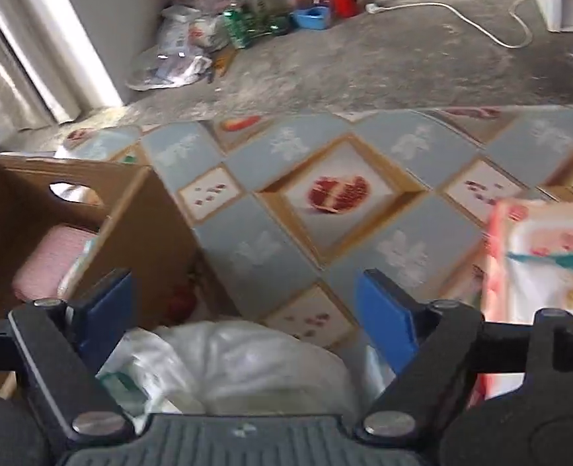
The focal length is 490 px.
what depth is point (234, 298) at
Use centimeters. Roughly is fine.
46 centimeters

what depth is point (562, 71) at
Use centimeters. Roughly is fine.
121 centimeters

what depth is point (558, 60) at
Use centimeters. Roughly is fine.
124 centimeters

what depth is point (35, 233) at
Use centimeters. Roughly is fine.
59 centimeters

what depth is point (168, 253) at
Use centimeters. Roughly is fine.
46 centimeters

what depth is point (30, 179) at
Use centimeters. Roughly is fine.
53 centimeters

